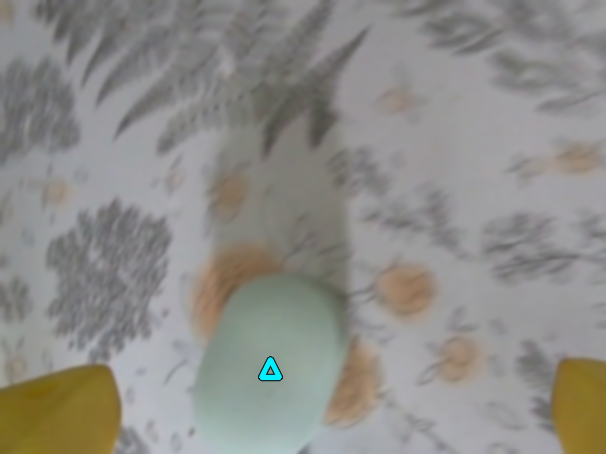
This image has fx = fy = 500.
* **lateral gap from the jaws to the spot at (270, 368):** 1.8cm left
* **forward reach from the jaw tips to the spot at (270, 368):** 4.3cm
